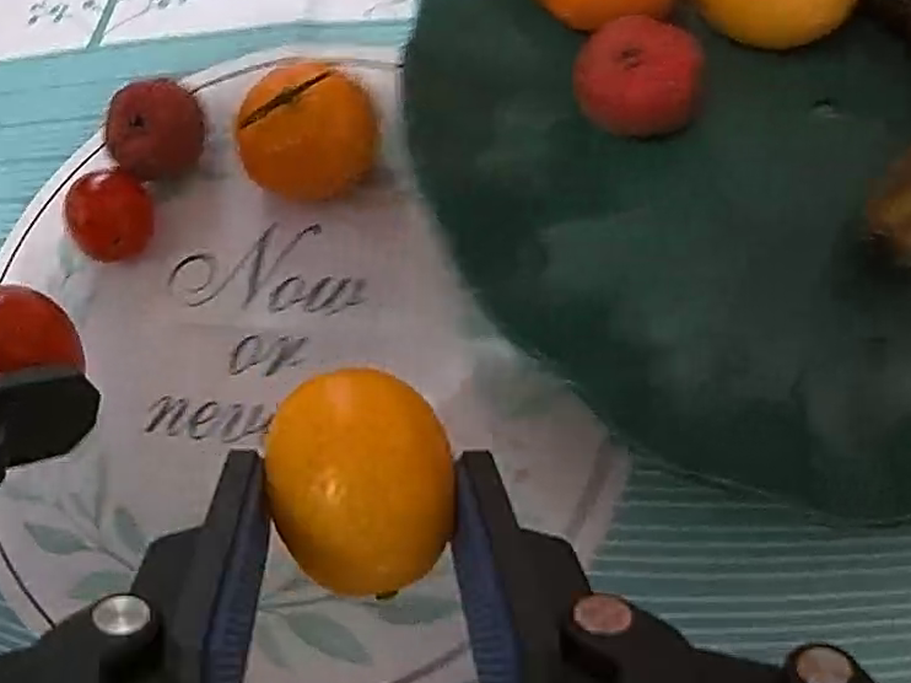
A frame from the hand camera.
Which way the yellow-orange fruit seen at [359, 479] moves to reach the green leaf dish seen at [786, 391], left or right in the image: right.
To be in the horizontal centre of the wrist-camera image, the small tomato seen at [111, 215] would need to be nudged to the right.
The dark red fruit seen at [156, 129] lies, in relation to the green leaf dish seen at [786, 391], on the left side of it in the image.
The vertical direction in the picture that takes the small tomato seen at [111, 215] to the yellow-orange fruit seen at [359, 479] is down.
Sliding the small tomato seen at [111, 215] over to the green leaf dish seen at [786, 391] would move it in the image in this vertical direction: down.
